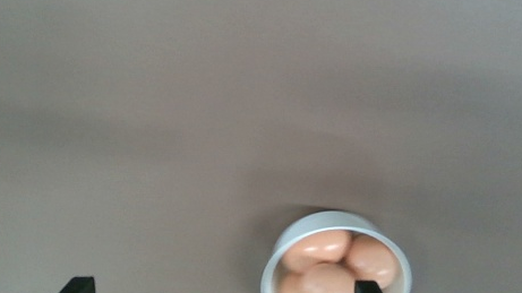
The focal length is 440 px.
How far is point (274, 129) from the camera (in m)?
0.357
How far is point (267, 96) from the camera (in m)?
0.348
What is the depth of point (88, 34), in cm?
33.2
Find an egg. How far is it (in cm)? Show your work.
Location: (326, 246)
Edge pixels: (282, 261), (350, 239)
Size in the image = √((350 − 282)² + (261 − 239)²) = 71 px
Real size ≈ 5.9 cm
Distance from the camera = focal length × real size / size in the image = 440 × 5.9 / 71 = 36.6 cm
